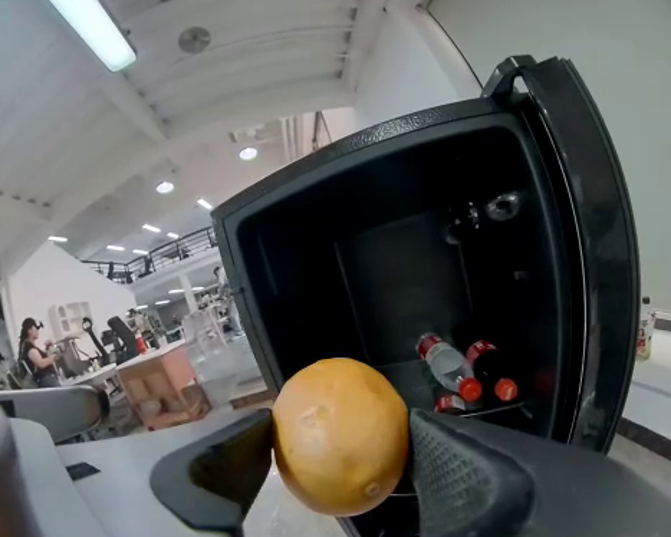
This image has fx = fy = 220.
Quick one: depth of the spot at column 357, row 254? ~54.4 cm
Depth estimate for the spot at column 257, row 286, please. ~27.8 cm
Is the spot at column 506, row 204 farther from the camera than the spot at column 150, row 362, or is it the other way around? The spot at column 150, row 362
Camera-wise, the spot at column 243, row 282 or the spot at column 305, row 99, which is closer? The spot at column 243, row 282
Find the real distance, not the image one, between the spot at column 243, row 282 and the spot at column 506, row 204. ~32.8 cm
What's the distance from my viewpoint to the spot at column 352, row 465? ~6.3 cm
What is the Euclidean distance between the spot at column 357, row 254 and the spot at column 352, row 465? ~49.6 cm
